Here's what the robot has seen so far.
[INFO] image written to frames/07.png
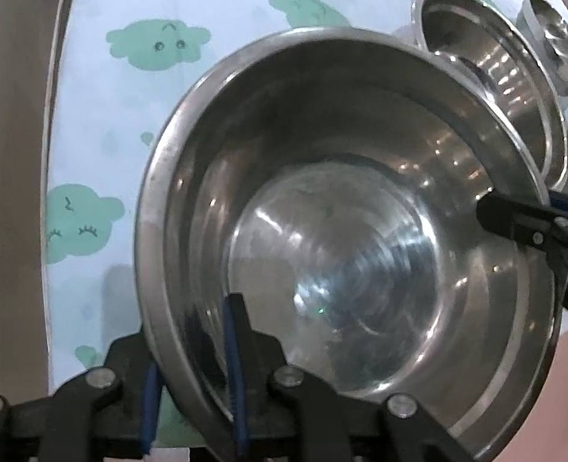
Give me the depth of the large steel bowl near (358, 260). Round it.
roughly 17 cm
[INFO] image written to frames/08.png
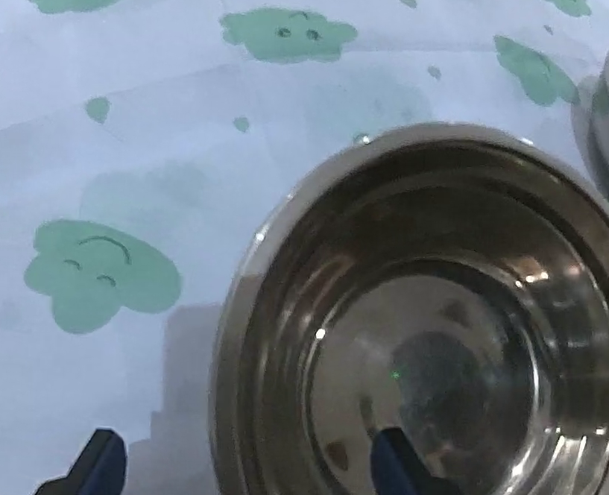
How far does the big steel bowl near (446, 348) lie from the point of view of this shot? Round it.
roughly 18 cm
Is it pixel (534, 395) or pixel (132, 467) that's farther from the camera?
pixel (534, 395)
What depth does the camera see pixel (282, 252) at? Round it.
roughly 12 cm
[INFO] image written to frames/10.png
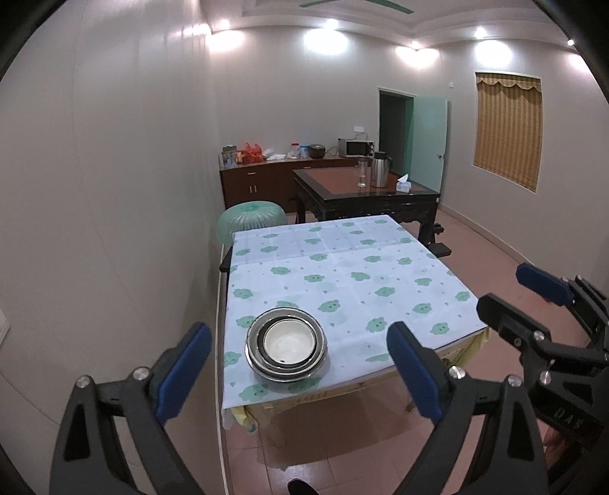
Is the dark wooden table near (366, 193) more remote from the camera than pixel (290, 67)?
nope
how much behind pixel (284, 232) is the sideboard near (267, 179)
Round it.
roughly 200 cm
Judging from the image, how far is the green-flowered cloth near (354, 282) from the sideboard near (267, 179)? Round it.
roughly 267 cm
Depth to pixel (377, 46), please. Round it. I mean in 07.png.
roughly 13 cm
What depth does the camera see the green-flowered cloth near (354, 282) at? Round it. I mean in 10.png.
roughly 75 cm
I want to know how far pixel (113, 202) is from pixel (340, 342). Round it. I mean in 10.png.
roughly 70 cm
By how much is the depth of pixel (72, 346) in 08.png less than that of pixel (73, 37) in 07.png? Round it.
3 cm
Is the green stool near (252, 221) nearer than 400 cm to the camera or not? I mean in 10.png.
yep
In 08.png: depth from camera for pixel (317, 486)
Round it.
roughly 15 cm
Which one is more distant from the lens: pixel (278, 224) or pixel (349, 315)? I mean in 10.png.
pixel (278, 224)
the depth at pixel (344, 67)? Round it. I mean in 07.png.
roughly 14 cm
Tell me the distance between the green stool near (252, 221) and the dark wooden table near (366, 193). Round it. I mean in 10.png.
roughly 82 cm
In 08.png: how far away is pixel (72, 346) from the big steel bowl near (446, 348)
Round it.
roughly 15 cm
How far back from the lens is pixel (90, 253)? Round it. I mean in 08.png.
roughly 17 cm
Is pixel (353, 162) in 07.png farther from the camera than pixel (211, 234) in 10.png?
nope
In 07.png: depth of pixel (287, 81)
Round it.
roughly 13 cm
